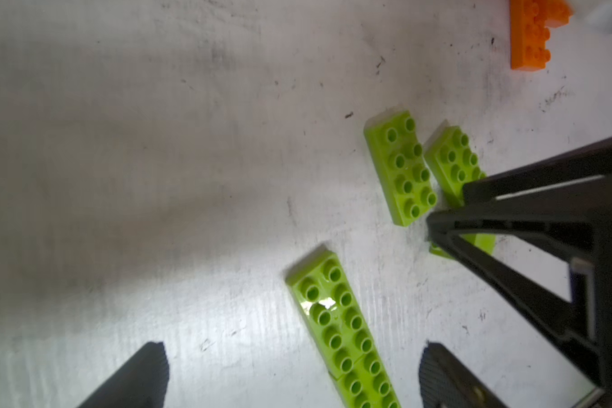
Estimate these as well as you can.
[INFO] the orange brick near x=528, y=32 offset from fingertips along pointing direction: 19.9 centimeters
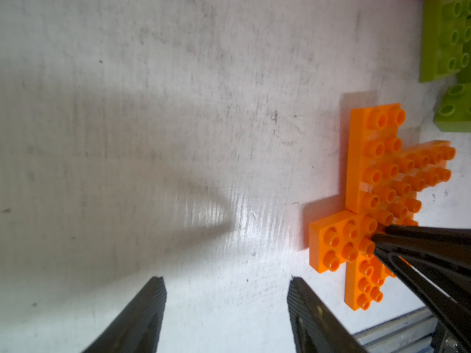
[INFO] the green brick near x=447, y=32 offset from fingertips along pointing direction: 10.0 centimeters
